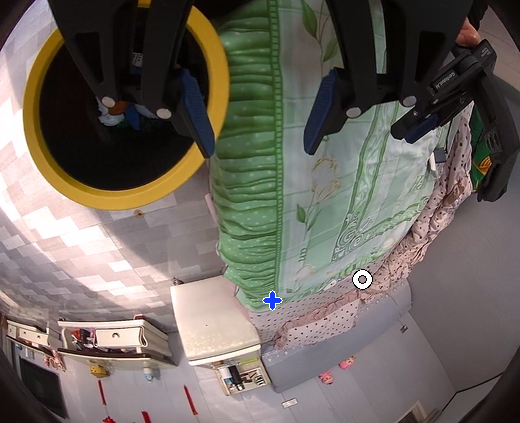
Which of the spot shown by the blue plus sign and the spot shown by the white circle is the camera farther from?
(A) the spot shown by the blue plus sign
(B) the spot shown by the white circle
B

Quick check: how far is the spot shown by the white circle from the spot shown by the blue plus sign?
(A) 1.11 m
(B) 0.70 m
A

